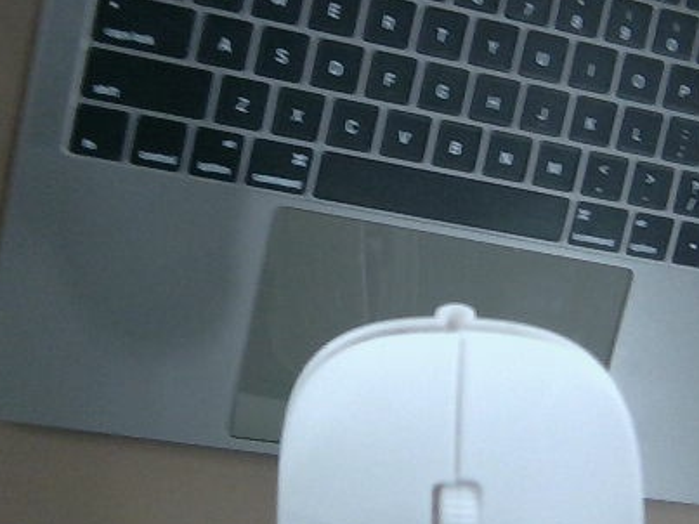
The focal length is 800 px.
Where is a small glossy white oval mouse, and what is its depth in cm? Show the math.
Pixel: (460, 491)
Edges: (280, 467), (639, 467)
Size in the image = 639 - 280 = 359 px
Actual size ≈ 5.8 cm
Distance from the camera = focal length × actual size / size in the image = 800 × 5.8 / 359 = 12.9 cm
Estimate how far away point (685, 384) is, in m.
0.314
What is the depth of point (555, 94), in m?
0.291
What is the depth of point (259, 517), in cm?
30.0
